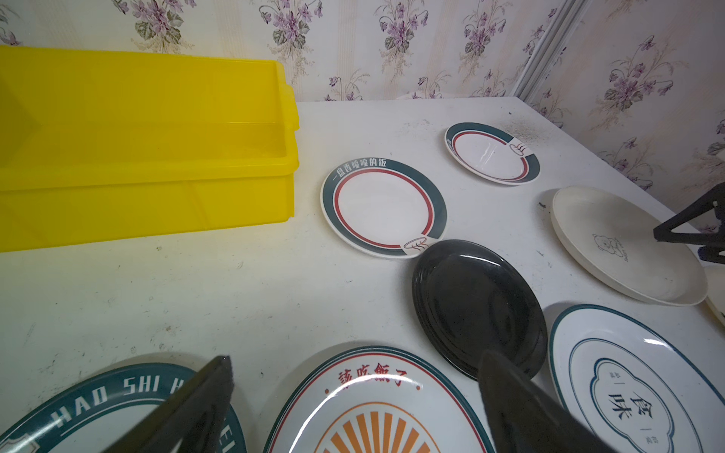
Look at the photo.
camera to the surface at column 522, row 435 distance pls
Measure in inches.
3 in
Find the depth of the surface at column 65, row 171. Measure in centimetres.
21 cm
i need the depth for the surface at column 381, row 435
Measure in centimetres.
21 cm
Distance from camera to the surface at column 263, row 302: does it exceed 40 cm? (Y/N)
N
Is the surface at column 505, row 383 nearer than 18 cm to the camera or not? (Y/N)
Y
